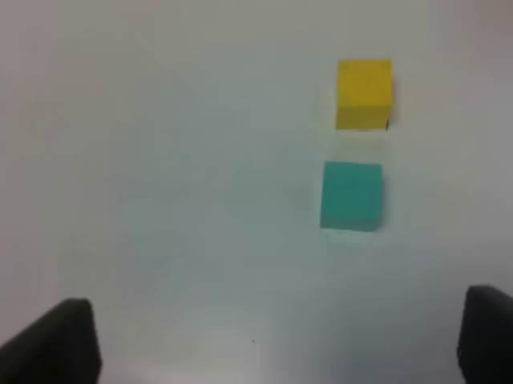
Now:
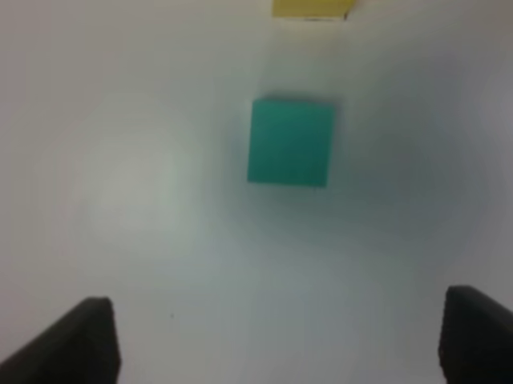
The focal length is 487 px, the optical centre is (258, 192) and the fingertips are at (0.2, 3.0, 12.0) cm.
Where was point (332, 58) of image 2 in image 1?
[378, 151]
